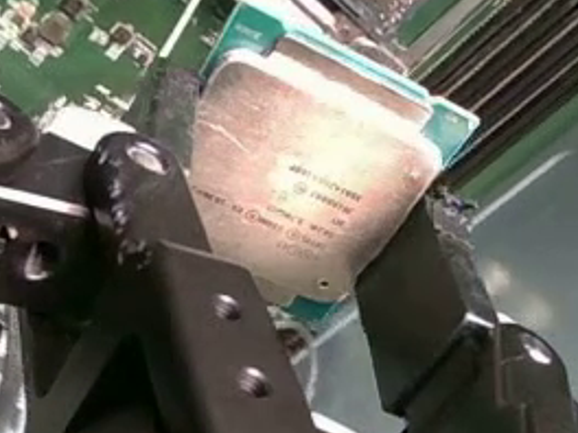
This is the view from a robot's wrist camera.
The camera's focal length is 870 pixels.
1. At what distance from the camera does the cpu @ x=307, y=193 appear? Roughly is fine. Tell me briefly.
The cpu @ x=307, y=193 is at a depth of 15 cm.
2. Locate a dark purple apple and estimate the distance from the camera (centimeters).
The camera can't see the dark purple apple from here.
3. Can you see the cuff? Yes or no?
No
4. Work out how far pixel x=419, y=3 is from the camera's viewpoint. Roughly is fine. Tell me briefly.
Pixel x=419, y=3 appears at a camera distance of 25 cm.
